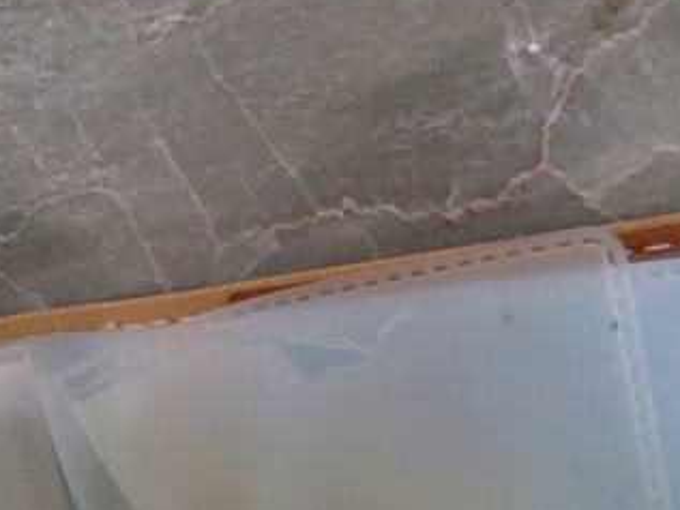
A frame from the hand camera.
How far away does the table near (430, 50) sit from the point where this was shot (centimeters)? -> 8.5 cm from the camera.
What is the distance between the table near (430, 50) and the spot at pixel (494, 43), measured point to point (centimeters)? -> Looks like 0.6 cm.
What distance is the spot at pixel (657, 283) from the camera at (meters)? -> It's 0.080 m away.
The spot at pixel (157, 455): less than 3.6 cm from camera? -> No.
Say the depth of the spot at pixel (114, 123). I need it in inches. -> Maybe 3.5 in.
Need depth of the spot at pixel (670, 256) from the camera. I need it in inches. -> I'd estimate 3.2 in.
